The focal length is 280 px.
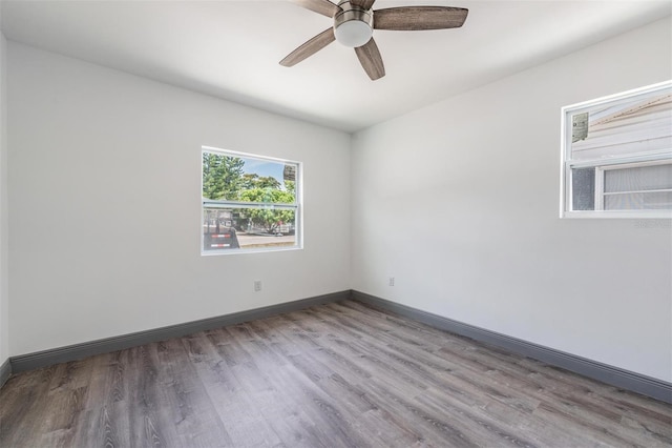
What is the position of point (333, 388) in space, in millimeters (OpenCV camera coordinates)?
(-20, 1236, 2123)

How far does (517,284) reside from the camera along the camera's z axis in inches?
108

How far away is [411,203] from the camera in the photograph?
374 centimetres

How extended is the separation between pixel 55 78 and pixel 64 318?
6.88 feet

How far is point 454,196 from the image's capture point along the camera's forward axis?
327 cm

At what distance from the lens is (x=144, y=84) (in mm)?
2865

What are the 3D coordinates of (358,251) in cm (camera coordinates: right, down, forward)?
(36, 45, 453)

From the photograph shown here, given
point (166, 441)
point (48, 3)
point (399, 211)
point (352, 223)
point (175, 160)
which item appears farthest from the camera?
point (352, 223)

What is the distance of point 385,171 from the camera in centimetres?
407

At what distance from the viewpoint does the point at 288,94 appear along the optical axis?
3.20 metres

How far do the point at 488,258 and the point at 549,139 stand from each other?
48.6 inches

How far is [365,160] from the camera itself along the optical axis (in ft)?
14.4

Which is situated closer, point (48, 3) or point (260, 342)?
point (48, 3)

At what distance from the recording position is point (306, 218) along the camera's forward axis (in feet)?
13.6

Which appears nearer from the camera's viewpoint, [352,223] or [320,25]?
[320,25]

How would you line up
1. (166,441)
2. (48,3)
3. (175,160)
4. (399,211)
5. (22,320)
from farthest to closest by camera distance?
(399,211) > (175,160) > (22,320) > (48,3) > (166,441)

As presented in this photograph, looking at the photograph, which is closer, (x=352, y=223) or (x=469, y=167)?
(x=469, y=167)

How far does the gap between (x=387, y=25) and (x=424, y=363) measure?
2612mm

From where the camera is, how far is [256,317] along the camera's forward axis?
3.62m

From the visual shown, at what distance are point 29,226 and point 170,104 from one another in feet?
5.43

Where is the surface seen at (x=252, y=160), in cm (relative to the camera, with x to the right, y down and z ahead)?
(-110, -83, 371)

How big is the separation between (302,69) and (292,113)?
1118 millimetres

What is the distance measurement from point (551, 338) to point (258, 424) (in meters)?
2.53
